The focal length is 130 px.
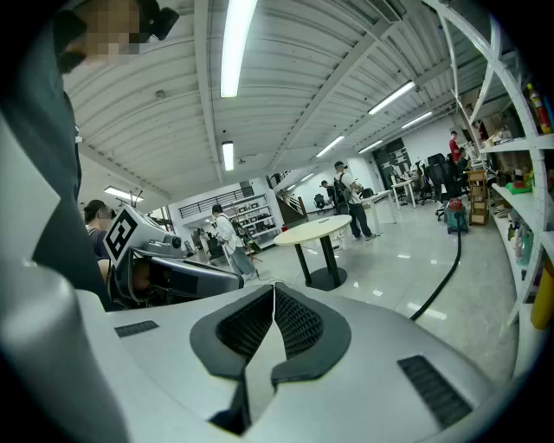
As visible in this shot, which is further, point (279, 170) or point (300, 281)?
point (279, 170)

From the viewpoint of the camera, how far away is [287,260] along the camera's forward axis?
9.632 feet

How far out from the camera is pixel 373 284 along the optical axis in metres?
1.174

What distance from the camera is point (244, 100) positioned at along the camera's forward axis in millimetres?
1657

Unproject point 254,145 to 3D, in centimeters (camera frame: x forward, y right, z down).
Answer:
(309.7, -54.6, -191.0)

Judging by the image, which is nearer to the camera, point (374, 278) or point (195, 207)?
point (374, 278)

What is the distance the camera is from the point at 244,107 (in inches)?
70.92

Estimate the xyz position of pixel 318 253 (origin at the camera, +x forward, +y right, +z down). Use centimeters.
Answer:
(270.6, 92.1, 71.6)

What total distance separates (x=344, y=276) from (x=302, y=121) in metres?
3.073

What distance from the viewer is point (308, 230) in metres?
1.533

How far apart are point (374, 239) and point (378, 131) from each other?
477.6 centimetres

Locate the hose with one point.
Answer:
[444, 282]

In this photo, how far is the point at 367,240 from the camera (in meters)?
2.261

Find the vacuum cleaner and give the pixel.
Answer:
(456, 216)

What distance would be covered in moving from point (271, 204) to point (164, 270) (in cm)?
455.9

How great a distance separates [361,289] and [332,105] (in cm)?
347.2

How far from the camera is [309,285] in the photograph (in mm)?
1661

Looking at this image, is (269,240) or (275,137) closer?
(275,137)

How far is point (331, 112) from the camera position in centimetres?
249.0
